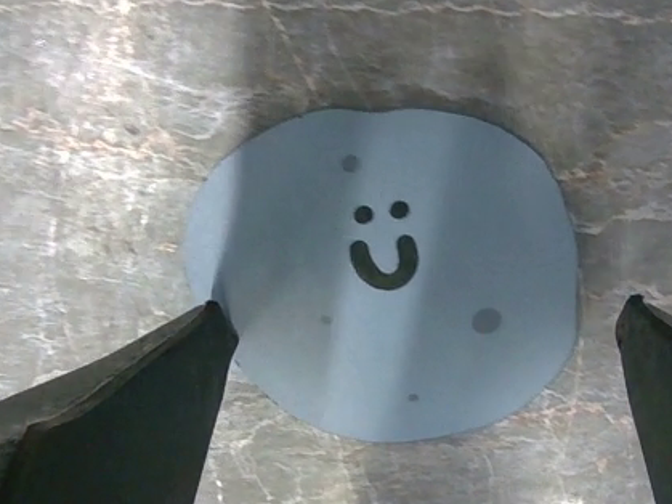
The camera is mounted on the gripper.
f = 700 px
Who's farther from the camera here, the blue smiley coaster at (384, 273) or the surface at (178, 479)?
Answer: blue smiley coaster at (384, 273)
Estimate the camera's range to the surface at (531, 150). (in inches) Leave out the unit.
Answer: 5.5
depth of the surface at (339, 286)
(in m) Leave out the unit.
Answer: 0.156
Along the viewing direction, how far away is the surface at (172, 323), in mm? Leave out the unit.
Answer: 134
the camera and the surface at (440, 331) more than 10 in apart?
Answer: No.
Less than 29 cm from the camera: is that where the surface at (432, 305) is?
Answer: Yes.
